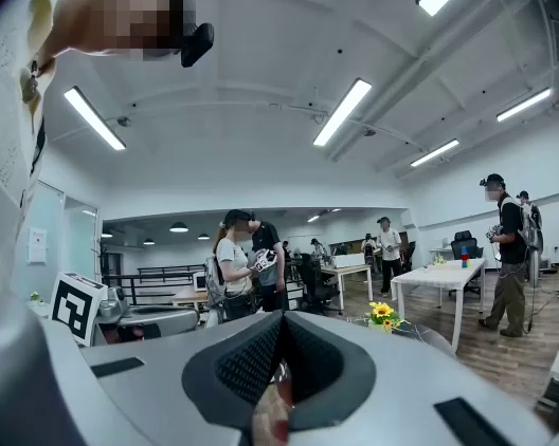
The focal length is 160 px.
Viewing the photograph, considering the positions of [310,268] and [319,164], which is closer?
[310,268]

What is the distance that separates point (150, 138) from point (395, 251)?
5.94m

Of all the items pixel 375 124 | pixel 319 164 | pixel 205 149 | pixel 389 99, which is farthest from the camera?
pixel 319 164

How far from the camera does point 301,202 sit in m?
3.58

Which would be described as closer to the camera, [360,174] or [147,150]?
[147,150]

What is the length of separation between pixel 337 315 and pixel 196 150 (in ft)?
14.37

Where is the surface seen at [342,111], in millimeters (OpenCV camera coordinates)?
(800, -1457, 1769)

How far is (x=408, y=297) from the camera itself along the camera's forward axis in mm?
2613

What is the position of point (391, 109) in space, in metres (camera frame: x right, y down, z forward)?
(2.146, -2.261, 2.379)

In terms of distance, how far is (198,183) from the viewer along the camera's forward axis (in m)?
3.07

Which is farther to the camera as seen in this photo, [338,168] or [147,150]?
[338,168]

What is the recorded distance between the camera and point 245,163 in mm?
3400

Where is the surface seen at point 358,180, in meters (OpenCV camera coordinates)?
(2.218, -1.235, 4.186)

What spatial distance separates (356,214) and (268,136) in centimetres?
487.8

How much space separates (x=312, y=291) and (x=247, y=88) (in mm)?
3555

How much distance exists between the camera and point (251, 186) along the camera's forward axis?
3.35 meters

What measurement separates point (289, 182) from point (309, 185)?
50.4 cm

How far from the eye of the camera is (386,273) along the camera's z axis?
3164 mm

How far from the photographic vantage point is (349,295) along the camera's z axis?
3.55m

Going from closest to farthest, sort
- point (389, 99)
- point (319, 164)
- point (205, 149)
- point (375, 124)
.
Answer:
1. point (389, 99)
2. point (375, 124)
3. point (205, 149)
4. point (319, 164)

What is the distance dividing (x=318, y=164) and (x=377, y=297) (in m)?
3.54

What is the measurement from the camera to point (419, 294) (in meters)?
2.59

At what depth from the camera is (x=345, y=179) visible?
406.8cm
